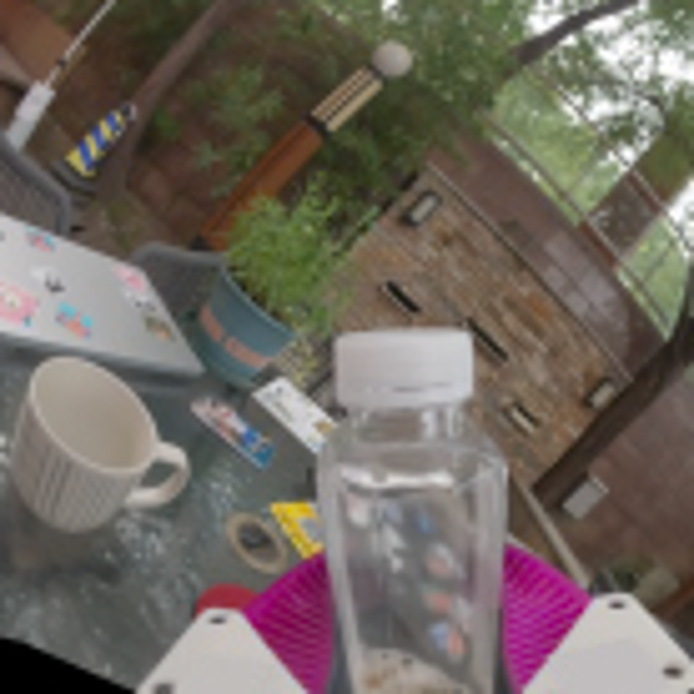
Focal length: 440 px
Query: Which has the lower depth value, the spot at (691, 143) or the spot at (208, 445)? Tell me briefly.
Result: The spot at (208, 445) is nearer.
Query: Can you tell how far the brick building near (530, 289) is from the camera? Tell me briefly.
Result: Looks like 10.8 ft.
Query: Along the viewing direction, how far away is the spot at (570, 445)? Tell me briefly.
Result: It's roughly 11.6 ft from the lens.
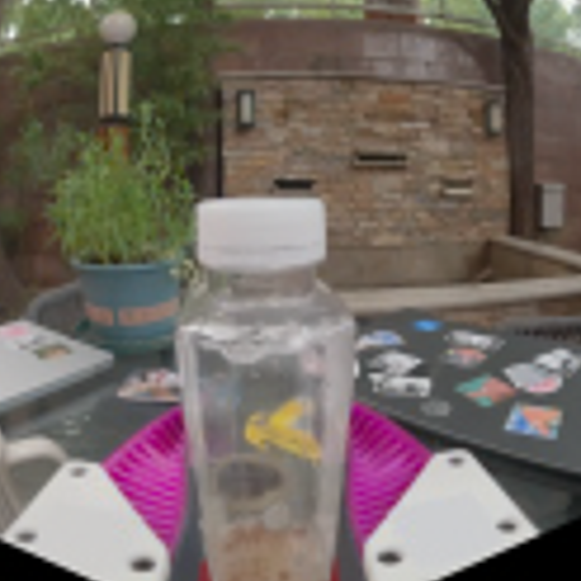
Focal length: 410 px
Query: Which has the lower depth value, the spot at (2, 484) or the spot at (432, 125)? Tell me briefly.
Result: The spot at (2, 484) is nearer.
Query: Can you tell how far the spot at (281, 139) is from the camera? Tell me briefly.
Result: Looks like 10.2 ft.
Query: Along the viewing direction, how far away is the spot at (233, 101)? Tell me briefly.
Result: It's roughly 9.8 ft from the lens.
